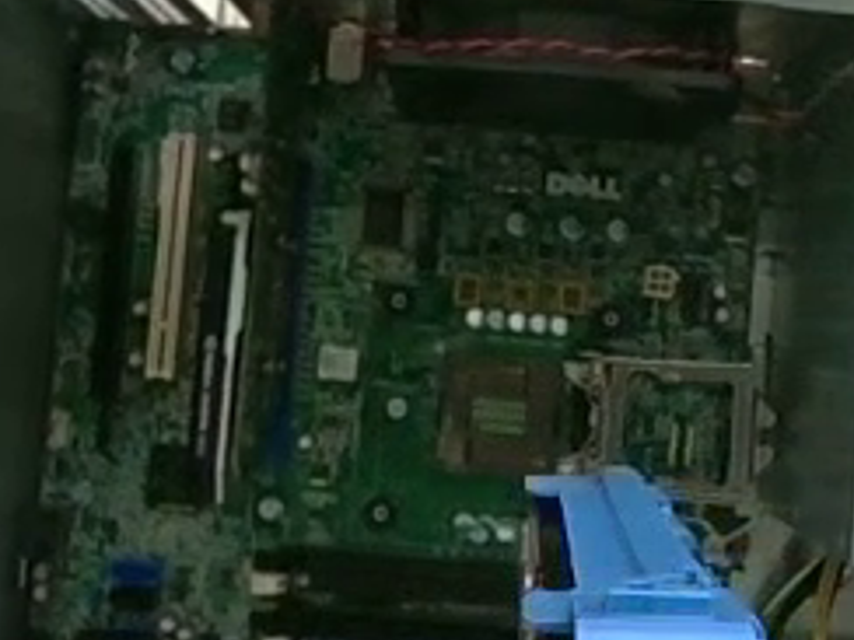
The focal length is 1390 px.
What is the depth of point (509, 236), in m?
0.49
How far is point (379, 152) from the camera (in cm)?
49.4
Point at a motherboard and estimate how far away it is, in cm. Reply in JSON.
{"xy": [355, 313], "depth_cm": 49.2}
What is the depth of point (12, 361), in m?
0.44
